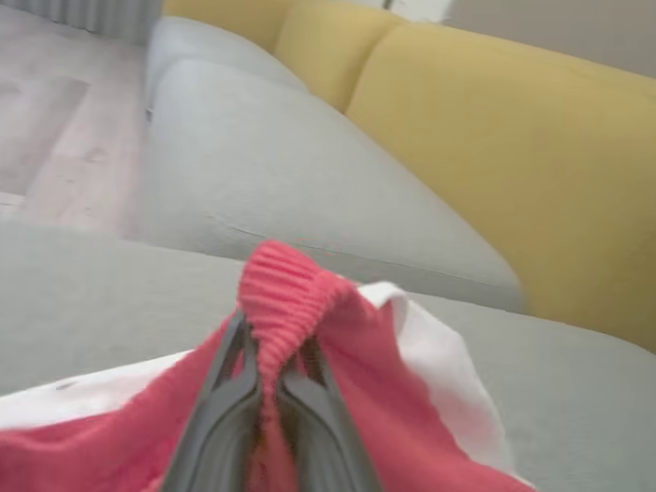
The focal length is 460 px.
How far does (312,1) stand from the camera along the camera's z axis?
2262 millimetres

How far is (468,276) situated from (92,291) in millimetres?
548

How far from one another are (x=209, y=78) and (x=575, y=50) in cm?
90.8

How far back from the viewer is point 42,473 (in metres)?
0.133

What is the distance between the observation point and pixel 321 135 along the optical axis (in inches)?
38.05

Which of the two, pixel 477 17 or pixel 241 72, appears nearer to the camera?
pixel 241 72

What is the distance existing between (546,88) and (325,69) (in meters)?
1.071

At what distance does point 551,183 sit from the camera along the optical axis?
0.831 meters

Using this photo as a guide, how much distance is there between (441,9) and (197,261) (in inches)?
70.88

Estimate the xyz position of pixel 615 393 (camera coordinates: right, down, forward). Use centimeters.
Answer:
(26.0, 13.5, 43.7)

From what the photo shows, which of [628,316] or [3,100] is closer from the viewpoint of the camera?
[628,316]

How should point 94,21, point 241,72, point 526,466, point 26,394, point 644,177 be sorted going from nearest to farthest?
1. point 26,394
2. point 526,466
3. point 644,177
4. point 241,72
5. point 94,21

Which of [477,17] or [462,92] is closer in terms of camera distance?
[462,92]

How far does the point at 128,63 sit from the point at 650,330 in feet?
9.098

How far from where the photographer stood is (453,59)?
1.174 meters

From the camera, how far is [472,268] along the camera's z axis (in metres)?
0.708

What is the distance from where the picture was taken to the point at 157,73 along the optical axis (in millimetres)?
1609

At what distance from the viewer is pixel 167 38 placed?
1.788 m

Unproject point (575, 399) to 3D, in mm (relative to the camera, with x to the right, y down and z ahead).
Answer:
(201, 126, 388)

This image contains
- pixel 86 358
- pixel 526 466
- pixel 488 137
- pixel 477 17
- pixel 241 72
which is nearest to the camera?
pixel 86 358

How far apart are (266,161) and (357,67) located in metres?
1.080

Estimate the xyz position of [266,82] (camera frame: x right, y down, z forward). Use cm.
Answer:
(-17.1, -44.5, 127.9)

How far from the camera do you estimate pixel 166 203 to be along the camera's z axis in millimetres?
626
